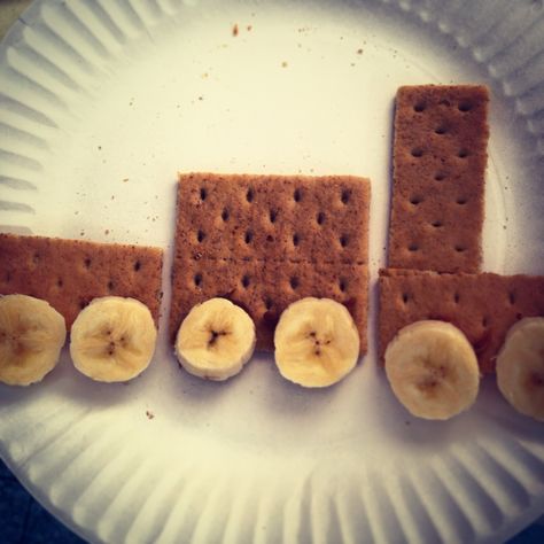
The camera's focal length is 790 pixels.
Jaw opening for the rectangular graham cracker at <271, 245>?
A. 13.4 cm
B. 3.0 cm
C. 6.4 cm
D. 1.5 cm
C. 6.4 cm
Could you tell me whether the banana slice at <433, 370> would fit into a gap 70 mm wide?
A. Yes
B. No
A. Yes
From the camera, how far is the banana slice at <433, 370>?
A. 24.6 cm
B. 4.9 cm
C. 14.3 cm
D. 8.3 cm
A. 24.6 cm
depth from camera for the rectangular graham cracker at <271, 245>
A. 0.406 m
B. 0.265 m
B. 0.265 m
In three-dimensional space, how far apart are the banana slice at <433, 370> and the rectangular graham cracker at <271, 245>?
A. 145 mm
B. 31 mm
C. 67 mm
C. 67 mm
